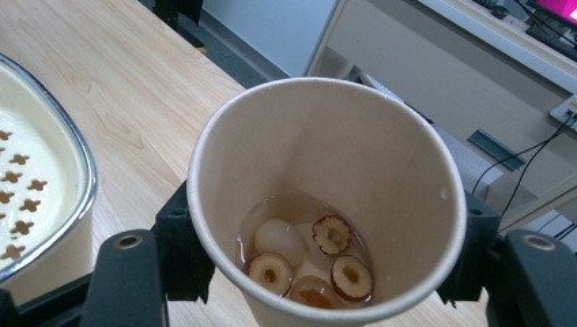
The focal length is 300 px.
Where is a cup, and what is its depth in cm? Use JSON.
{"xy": [313, 136], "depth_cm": 11.7}
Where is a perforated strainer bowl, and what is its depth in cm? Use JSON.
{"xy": [46, 162], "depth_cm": 14.6}
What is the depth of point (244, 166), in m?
0.11
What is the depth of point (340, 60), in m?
1.74
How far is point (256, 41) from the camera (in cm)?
164.2
